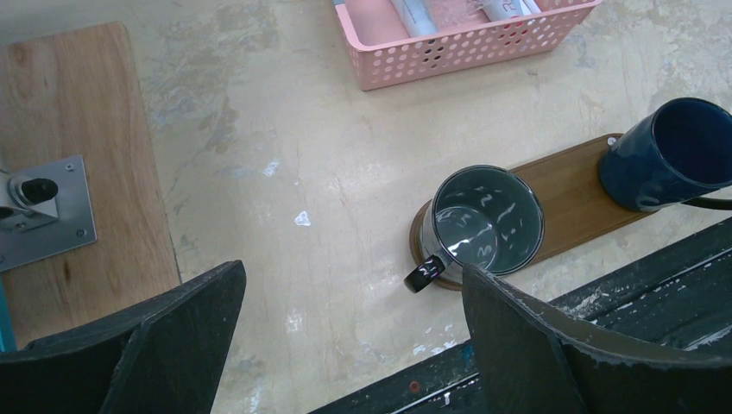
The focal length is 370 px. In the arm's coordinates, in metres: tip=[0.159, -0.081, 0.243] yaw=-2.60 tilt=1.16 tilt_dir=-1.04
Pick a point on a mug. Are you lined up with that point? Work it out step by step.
Mug: at (682, 154)
Where the gripper would land if it went straight down: (354, 308)
Error right in the image ≈ 0.333 m
Error up in the image ≈ 0.151 m
Image right, in the arm's axes = (cos(yaw), sin(yaw)) = (cos(-2.60), sin(-2.60)) = (-0.857, -0.516)
Image up, in the arm's axes = (-sin(yaw), cos(yaw)) = (0.516, -0.857)
Move = error right * image right + error up * image up = 0.333 * (-0.857, -0.516) + 0.151 * (0.516, -0.857) = (-0.207, -0.301) m
Target = tip + move = (0.159, -0.081) + (-0.207, -0.301) = (-0.048, -0.382) m
Length of the move = sqrt((-0.207)^2 + (-0.301)^2) = 0.365 m
Lined up (within 0.02 m)? 0.365 >= 0.02, so no
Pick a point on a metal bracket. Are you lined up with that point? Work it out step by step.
Metal bracket: at (31, 243)
Where the gripper would land if it went straight down: (354, 308)
Error right in the image ≈ -0.318 m
Error up in the image ≈ 0.057 m
Image right, in the arm's axes = (cos(yaw), sin(yaw)) = (cos(-2.60), sin(-2.60)) = (-0.857, -0.516)
Image up, in the arm's axes = (-sin(yaw), cos(yaw)) = (0.516, -0.857)
Move = error right * image right + error up * image up = -0.318 * (-0.857, -0.516) + 0.057 * (0.516, -0.857) = (0.302, 0.115) m
Target = tip + move = (0.159, -0.081) + (0.302, 0.115) = (0.461, 0.034) m
Length of the move = sqrt(0.302^2 + 0.115^2) = 0.323 m
Lined up (within 0.02 m)? 0.323 >= 0.02, so no
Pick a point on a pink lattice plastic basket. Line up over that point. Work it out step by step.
Pink lattice plastic basket: at (394, 58)
Where the gripper would land if it went straight down: (354, 308)
Error right in the image ≈ 0.038 m
Error up in the image ≈ 0.256 m
Image right, in the arm's axes = (cos(yaw), sin(yaw)) = (cos(-2.60), sin(-2.60)) = (-0.857, -0.516)
Image up, in the arm's axes = (-sin(yaw), cos(yaw)) = (0.516, -0.857)
Move = error right * image right + error up * image up = 0.038 * (-0.857, -0.516) + 0.256 * (0.516, -0.857) = (0.100, -0.239) m
Target = tip + move = (0.159, -0.081) + (0.100, -0.239) = (0.259, -0.320) m
Length of the move = sqrt(0.100^2 + (-0.239)^2) = 0.259 m
Lined up before moving (within 0.02 m)? 0.259 >= 0.02, so no
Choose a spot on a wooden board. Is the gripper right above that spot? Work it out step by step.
Wooden board: at (72, 112)
Where the gripper would land if it went straight down: (354, 308)
Error right in the image ≈ -0.319 m
Error up in the image ≈ 0.206 m
Image right, in the arm's axes = (cos(yaw), sin(yaw)) = (cos(-2.60), sin(-2.60)) = (-0.857, -0.516)
Image up, in the arm's axes = (-sin(yaw), cos(yaw)) = (0.516, -0.857)
Move = error right * image right + error up * image up = -0.319 * (-0.857, -0.516) + 0.206 * (0.516, -0.857) = (0.380, -0.012) m
Target = tip + move = (0.159, -0.081) + (0.380, -0.012) = (0.539, -0.093) m
Length of the move = sqrt(0.380^2 + (-0.012)^2) = 0.380 m
Lined up (within 0.02 m)? 0.380 >= 0.02, so no
